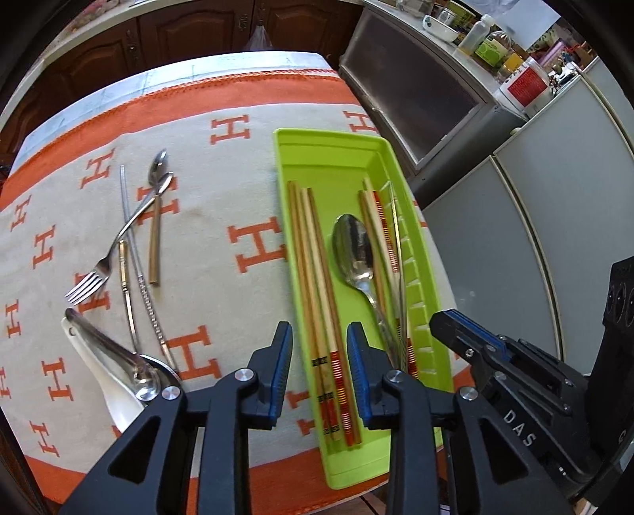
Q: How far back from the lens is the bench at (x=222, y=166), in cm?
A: Approximately 21.6 cm.
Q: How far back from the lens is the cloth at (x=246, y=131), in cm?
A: Approximately 23.5 cm.
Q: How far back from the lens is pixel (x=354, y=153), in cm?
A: Approximately 23.2 cm.
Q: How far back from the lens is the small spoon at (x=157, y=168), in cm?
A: Approximately 19.8 cm.
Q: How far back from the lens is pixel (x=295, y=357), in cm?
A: Approximately 18.5 cm.
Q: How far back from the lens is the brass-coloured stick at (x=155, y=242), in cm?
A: Approximately 18.0 cm.
